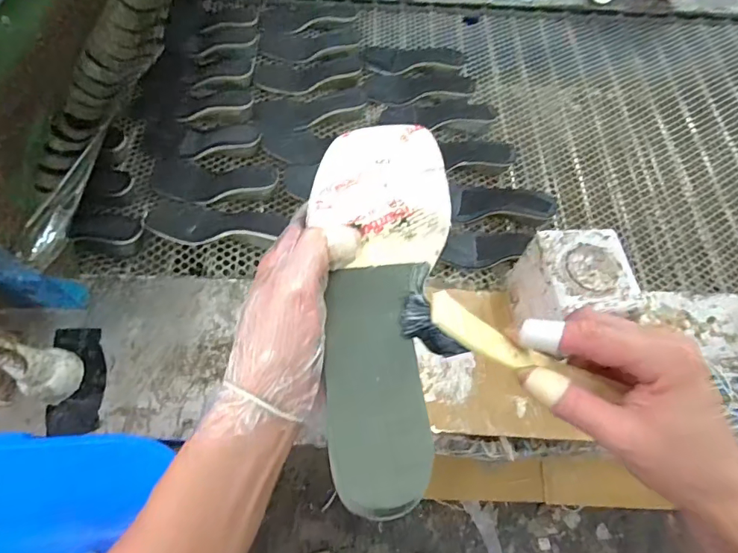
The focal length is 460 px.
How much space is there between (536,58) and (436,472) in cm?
107.2

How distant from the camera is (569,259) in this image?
543 mm

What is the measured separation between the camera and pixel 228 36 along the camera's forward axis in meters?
0.970

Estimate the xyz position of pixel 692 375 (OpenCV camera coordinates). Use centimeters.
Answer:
(15.7, 4.8, 22.3)

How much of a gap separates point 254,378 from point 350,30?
995mm

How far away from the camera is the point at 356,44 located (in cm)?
99.8

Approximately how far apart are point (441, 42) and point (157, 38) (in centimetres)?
58.7

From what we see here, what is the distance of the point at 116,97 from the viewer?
732 mm

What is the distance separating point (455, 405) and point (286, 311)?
0.409 meters

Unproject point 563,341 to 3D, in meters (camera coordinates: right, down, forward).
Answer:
(0.101, 0.034, 0.239)

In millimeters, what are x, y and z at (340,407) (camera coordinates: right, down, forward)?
(-14, 64, 222)

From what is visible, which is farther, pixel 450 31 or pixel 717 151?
pixel 450 31

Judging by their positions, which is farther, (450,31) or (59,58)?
(450,31)

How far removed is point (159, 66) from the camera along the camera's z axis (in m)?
0.839

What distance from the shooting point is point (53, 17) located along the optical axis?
1.892ft

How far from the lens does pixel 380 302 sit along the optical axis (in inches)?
9.39

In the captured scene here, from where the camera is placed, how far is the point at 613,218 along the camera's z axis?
0.822 meters

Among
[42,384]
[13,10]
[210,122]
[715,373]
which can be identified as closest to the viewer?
[13,10]

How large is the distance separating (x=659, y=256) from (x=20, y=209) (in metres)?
0.946

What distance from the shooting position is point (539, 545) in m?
1.199

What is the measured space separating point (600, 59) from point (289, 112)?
709 mm

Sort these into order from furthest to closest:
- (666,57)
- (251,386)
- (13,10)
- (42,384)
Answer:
1. (666,57)
2. (42,384)
3. (13,10)
4. (251,386)

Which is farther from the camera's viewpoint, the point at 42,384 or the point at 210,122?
the point at 210,122
